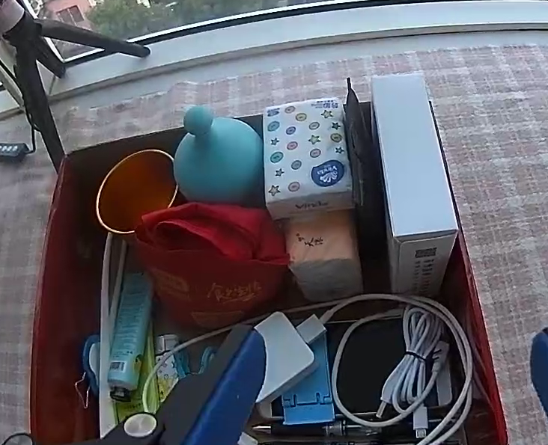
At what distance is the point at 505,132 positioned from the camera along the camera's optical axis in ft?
1.244

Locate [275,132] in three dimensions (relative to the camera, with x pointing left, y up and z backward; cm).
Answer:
(0.0, 5.6, -28.5)

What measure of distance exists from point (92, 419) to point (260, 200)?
21.8 centimetres

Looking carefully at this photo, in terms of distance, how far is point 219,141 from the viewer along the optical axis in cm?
27.6

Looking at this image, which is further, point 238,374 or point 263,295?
point 263,295

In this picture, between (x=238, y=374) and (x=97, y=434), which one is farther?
(x=97, y=434)

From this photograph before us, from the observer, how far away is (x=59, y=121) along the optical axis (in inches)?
19.99

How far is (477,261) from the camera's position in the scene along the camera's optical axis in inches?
13.07

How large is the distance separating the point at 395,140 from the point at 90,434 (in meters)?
0.308

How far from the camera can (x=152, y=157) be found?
13.39 inches

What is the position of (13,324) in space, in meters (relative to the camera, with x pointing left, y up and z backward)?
(0.268, -0.099, -0.400)

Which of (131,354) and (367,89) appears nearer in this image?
(131,354)

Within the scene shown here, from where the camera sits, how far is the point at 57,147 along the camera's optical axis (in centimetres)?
41.5

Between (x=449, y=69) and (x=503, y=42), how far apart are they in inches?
3.21

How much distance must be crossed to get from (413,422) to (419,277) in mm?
96

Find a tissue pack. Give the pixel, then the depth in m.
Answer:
(308, 152), 0.271 m

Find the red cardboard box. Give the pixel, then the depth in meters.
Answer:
(48, 311), 0.302 meters

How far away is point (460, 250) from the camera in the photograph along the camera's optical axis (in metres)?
0.248

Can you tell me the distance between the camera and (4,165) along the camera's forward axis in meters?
0.502
